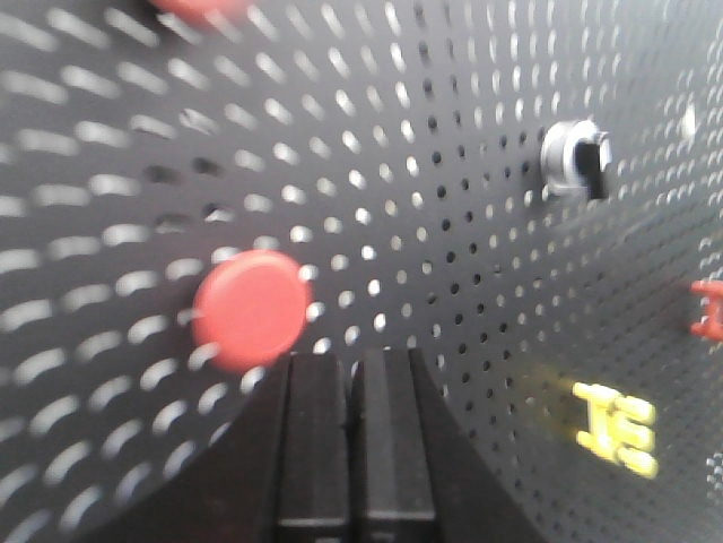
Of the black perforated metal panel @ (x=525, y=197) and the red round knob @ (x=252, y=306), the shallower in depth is the red round knob.
